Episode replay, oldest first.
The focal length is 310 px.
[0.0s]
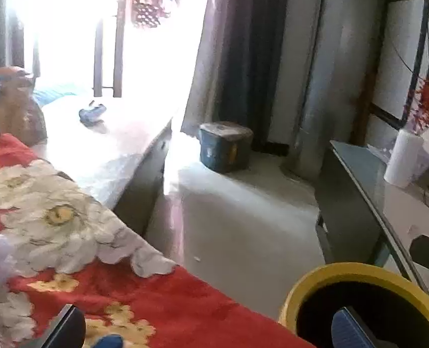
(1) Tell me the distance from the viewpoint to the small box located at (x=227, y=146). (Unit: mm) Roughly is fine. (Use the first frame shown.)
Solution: The range from the camera to the small box located at (x=227, y=146) is 1827 millimetres.
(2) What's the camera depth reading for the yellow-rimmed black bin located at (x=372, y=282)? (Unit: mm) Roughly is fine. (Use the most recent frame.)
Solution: The z-distance from the camera to the yellow-rimmed black bin located at (x=372, y=282) is 405 millimetres.
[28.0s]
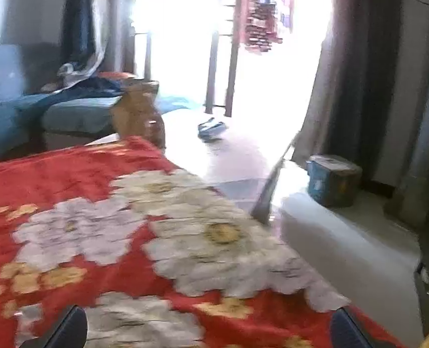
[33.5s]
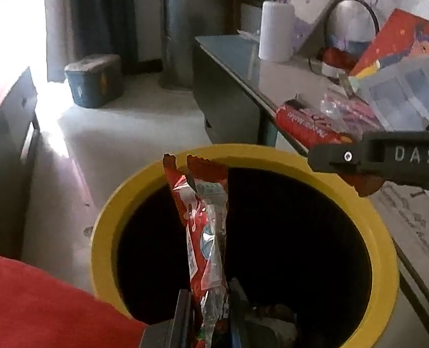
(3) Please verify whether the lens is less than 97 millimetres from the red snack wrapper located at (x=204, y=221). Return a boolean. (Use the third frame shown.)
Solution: False
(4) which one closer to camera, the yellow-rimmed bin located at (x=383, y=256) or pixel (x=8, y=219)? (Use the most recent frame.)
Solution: Weighing the yellow-rimmed bin located at (x=383, y=256) against pixel (x=8, y=219) for camera distance, the nearer is the yellow-rimmed bin located at (x=383, y=256).
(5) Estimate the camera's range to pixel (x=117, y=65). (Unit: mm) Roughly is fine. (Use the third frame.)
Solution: The range from the camera to pixel (x=117, y=65) is 1651 millimetres.
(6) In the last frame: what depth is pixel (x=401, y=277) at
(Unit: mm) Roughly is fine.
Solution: The depth of pixel (x=401, y=277) is 313 millimetres.
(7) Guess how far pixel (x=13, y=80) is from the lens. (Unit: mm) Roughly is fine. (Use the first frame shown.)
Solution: The image puts pixel (x=13, y=80) at a depth of 837 millimetres.
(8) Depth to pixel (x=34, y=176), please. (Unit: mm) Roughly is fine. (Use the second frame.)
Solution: The scene depth at pixel (x=34, y=176) is 481 millimetres.
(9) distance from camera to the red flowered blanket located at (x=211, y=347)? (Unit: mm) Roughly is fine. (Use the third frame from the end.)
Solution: Along the camera's viewing axis, the red flowered blanket located at (x=211, y=347) is 214 millimetres out.
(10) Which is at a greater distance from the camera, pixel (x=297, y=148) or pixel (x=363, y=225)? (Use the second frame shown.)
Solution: Depth comparison of pixel (x=297, y=148) and pixel (x=363, y=225): the farther is pixel (x=297, y=148).
